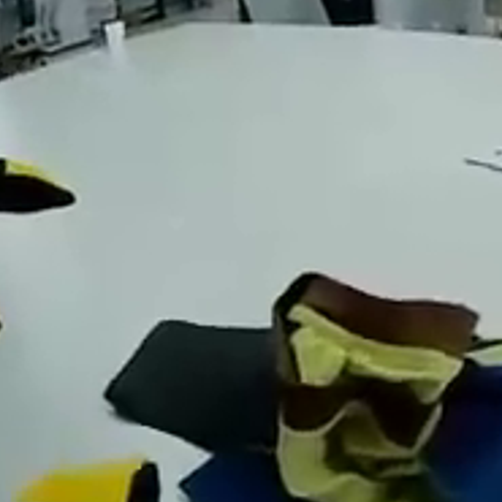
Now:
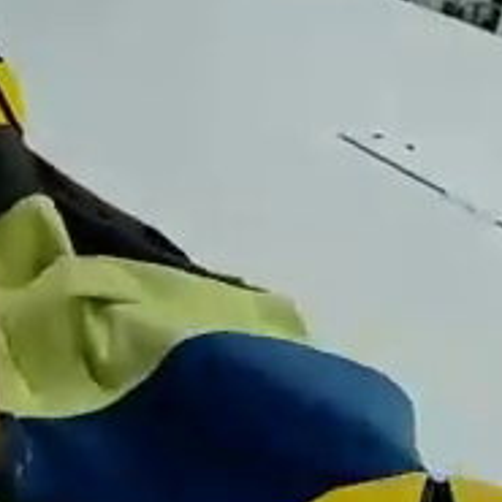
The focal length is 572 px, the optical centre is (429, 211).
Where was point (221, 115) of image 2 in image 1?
[347, 167]
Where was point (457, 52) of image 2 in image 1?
out of view
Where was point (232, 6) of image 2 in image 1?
[315, 75]
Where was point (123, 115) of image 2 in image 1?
[253, 185]
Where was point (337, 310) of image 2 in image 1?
out of view
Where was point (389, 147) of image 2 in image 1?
out of view
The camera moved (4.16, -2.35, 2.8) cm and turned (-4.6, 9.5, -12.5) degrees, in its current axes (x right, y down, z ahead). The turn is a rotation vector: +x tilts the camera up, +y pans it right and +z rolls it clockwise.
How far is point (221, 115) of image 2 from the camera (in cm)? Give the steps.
Same point in image 1: (347, 167)
Lens distortion: too large to triangulate
Depth by eye ~ 51.9 cm
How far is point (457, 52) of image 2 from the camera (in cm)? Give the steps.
Same point in image 1: out of view, so can't triangulate
Depth by eye ~ 89.6 cm
